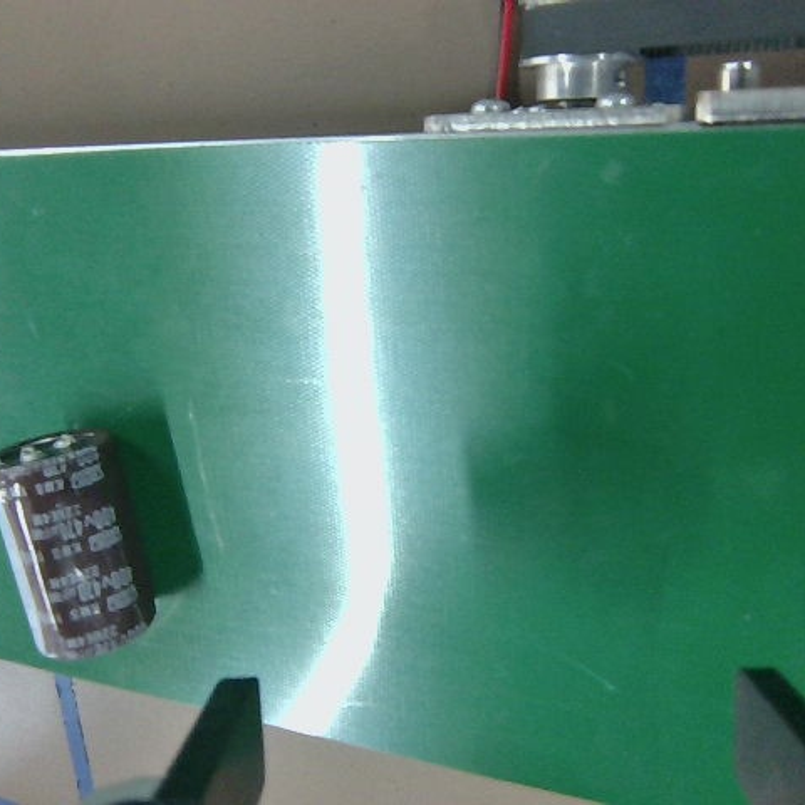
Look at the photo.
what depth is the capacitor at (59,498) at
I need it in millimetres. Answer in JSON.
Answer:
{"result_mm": 189}
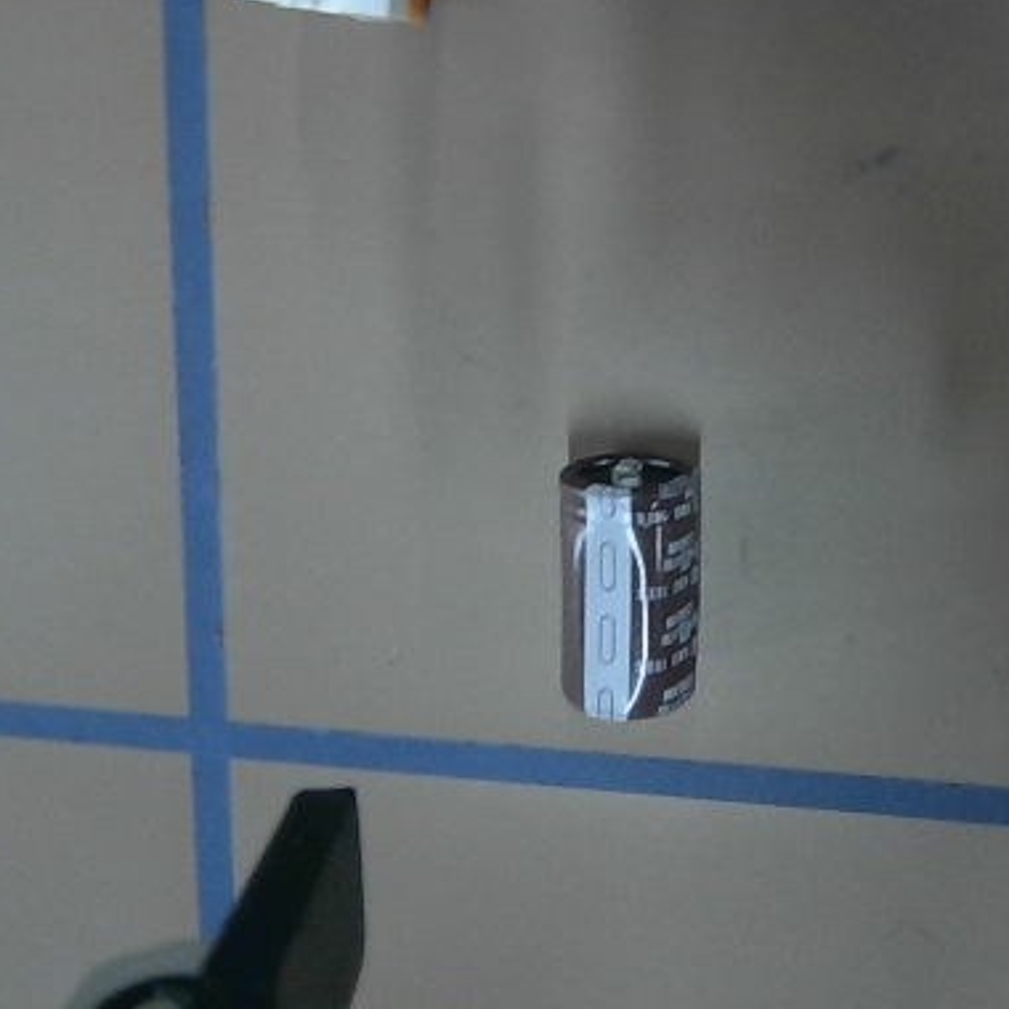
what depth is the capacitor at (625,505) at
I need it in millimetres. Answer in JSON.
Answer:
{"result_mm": 251}
